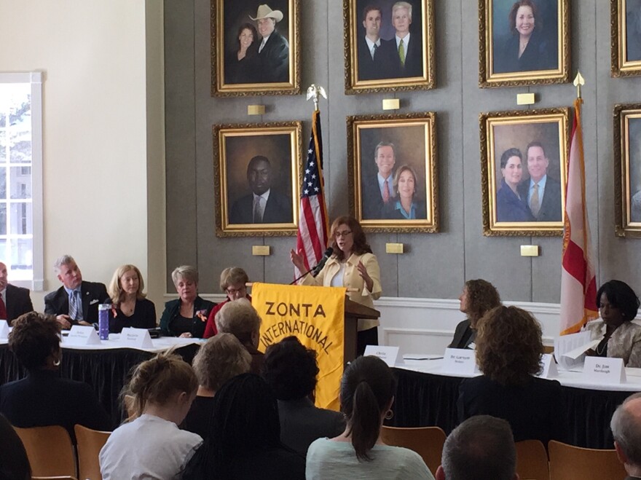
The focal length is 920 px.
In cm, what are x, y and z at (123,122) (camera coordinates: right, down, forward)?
(-206, -123, 961)

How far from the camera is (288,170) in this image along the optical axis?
9.49m

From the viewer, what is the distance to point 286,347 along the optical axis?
389cm

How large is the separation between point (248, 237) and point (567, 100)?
3.53 meters

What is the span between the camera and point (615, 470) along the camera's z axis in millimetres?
3920

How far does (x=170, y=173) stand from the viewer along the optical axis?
994 centimetres

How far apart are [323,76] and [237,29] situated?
3.46 ft

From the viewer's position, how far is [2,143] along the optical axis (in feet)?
32.4

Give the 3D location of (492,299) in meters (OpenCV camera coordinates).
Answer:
(1.10, 0.38, 5.88)

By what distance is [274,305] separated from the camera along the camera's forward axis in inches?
264

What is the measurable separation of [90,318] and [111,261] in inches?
58.4

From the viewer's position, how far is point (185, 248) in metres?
9.90

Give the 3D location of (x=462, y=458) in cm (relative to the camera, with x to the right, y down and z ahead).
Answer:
(35, 54, 228)

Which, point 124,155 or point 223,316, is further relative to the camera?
point 124,155

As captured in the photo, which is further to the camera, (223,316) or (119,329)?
(119,329)

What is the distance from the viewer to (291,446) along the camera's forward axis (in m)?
3.66

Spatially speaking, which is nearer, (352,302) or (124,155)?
(352,302)

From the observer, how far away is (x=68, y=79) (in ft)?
31.8

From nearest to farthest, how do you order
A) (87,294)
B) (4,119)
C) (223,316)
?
(223,316)
(87,294)
(4,119)

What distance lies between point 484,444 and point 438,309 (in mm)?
6609

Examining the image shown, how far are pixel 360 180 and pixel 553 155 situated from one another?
1920 millimetres

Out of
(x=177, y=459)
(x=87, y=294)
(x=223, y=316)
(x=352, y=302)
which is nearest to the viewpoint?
(x=177, y=459)

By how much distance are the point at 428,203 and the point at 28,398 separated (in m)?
5.07
